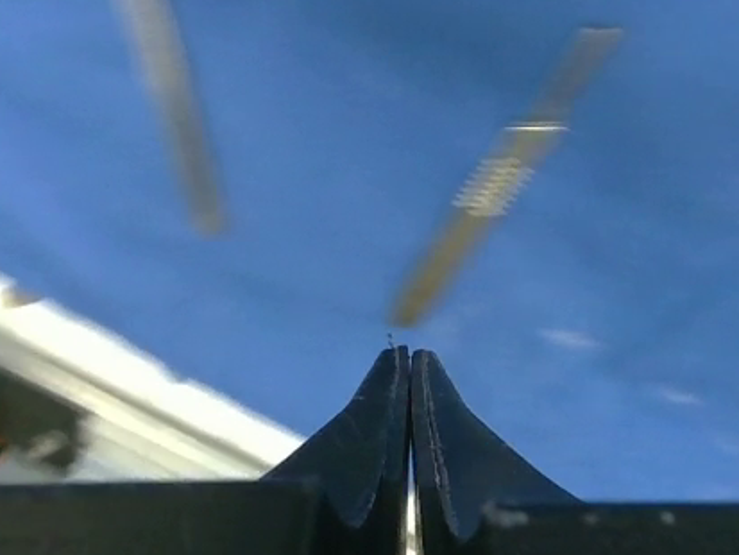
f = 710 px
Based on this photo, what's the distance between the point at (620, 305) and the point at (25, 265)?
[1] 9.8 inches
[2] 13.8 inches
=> 1
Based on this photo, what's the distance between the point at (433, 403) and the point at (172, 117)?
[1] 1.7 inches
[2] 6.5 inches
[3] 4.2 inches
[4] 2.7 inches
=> 2
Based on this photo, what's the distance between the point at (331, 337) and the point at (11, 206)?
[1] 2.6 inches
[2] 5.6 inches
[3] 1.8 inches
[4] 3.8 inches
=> 2
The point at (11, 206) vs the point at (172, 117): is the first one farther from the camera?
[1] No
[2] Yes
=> 2
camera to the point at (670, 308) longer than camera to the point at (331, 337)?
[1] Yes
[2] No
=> 2
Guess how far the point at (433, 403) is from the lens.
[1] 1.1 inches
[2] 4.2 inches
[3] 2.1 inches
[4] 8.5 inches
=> 2
